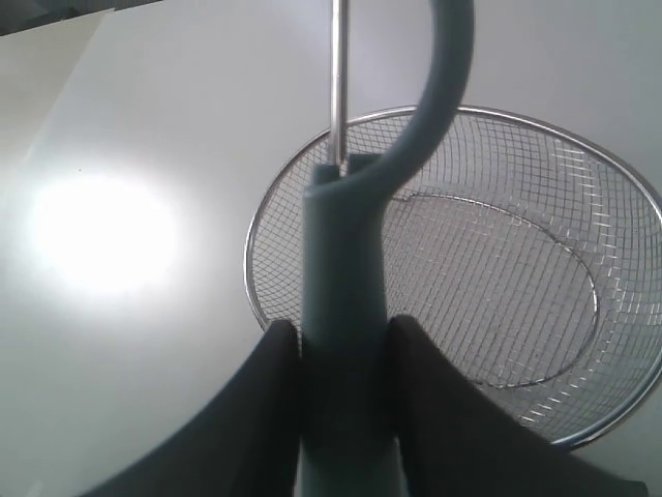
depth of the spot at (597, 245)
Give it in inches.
12.9

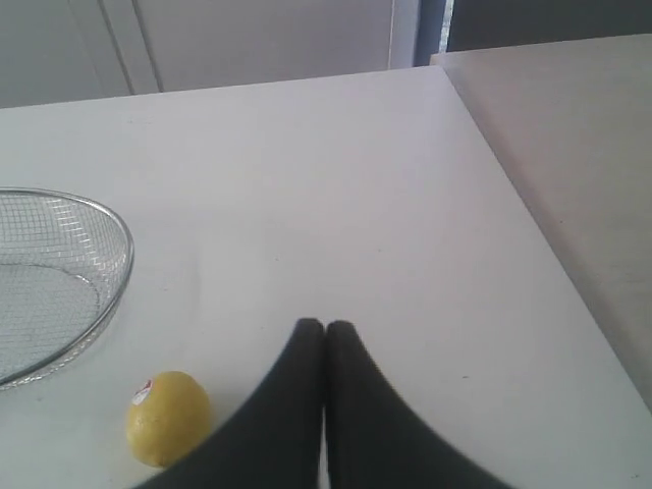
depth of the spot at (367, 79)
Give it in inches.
27.9

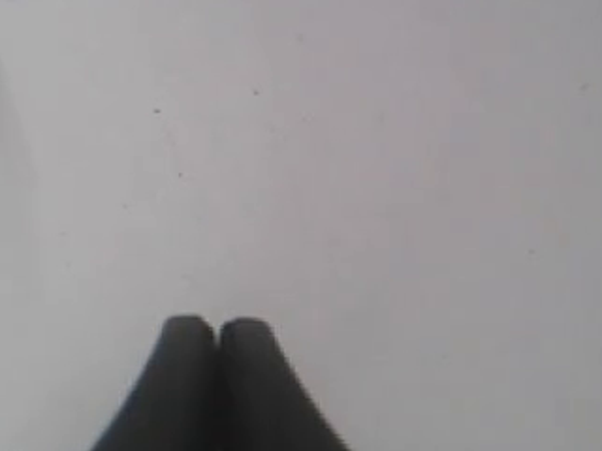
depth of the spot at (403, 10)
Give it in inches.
9.2

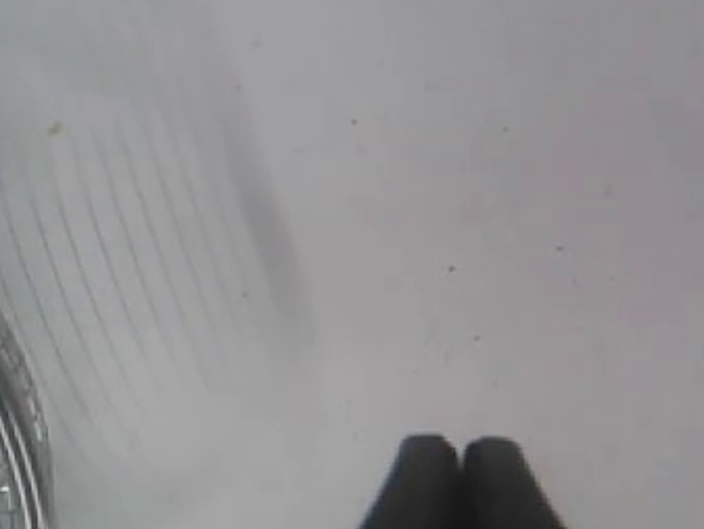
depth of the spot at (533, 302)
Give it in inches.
9.7

